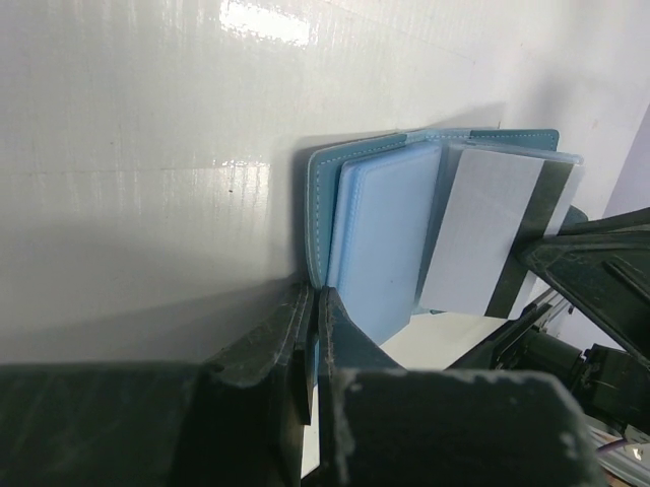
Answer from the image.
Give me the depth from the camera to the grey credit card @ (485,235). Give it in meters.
0.185 meters
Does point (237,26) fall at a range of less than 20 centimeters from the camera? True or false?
True
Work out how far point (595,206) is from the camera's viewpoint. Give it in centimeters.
55.1 centimeters
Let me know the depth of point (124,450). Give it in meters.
0.030 meters
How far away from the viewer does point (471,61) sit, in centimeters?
18.4 centimeters
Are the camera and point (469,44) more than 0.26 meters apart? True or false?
False
